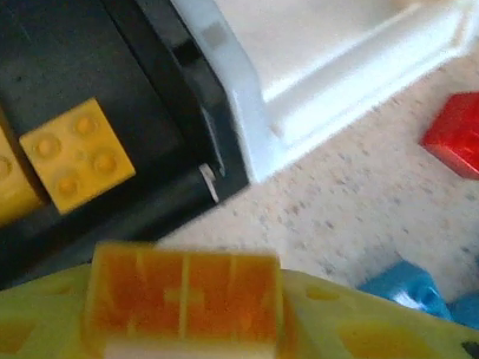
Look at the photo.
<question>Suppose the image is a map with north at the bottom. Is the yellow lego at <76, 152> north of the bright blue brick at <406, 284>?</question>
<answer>No.</answer>
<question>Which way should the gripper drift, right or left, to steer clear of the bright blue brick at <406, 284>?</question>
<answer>Left.</answer>
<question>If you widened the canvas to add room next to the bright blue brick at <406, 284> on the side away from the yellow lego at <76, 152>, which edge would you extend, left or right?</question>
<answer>Right.</answer>
